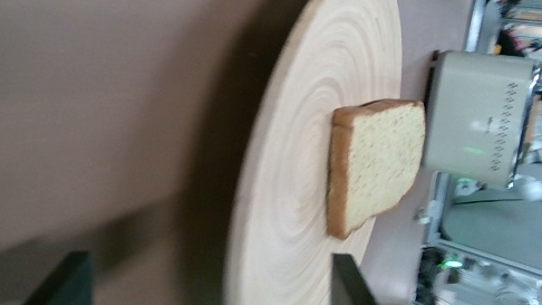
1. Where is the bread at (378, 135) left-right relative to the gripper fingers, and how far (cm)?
right: 12.3 cm
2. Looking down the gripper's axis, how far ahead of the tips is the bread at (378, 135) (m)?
about 0.189 m
